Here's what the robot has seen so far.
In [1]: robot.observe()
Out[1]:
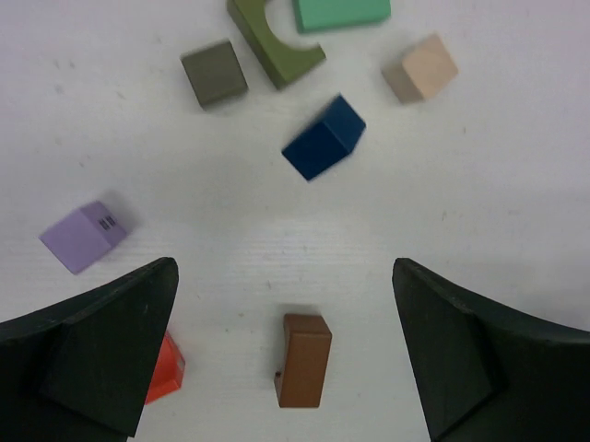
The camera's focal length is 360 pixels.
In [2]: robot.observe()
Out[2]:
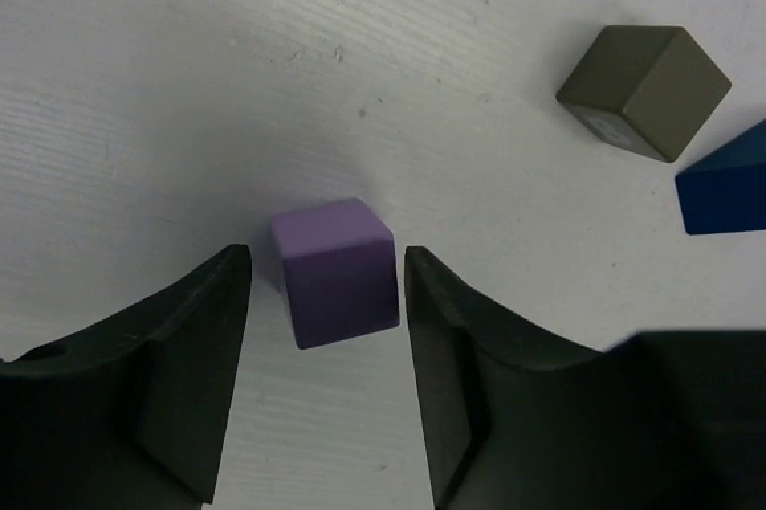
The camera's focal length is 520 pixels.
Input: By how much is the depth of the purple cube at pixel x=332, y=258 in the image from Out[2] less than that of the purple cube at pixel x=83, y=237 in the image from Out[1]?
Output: 74 millimetres
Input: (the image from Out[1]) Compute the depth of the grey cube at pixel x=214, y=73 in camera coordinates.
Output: About 199 millimetres
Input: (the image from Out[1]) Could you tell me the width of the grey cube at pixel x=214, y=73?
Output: About 29 millimetres
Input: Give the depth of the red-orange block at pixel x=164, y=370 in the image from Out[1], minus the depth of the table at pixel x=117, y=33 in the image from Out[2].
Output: 111 millimetres
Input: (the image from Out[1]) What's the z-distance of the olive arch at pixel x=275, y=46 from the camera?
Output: About 200 millimetres
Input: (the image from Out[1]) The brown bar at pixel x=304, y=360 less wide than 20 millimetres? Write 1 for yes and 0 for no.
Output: 0
